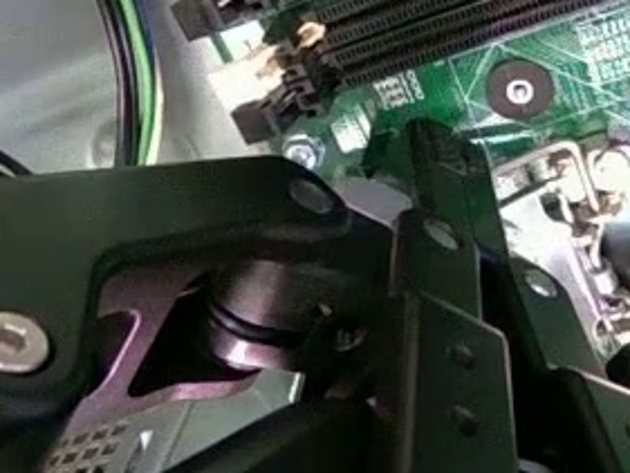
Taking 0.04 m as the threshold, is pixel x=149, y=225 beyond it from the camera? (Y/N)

Y.

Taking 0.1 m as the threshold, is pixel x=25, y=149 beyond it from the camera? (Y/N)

Y.

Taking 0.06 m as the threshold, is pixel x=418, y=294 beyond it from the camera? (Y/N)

Y.

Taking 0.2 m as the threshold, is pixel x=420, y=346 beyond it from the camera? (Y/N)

N.

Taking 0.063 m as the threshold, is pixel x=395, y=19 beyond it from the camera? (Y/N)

Y.

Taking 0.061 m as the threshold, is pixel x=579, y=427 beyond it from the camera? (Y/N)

Y.

